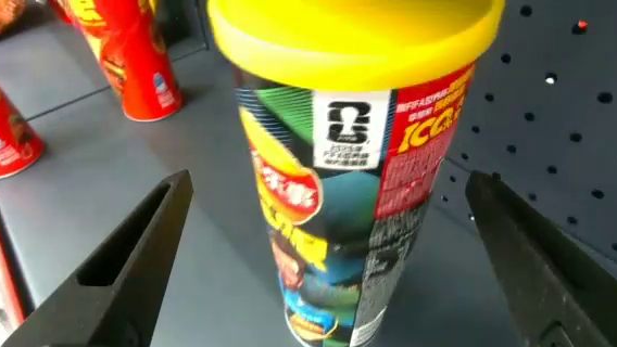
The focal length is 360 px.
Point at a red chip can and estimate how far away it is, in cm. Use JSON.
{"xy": [116, 22], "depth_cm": 30.2}
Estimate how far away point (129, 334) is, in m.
0.079
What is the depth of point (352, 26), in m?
0.073
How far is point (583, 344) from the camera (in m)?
0.071
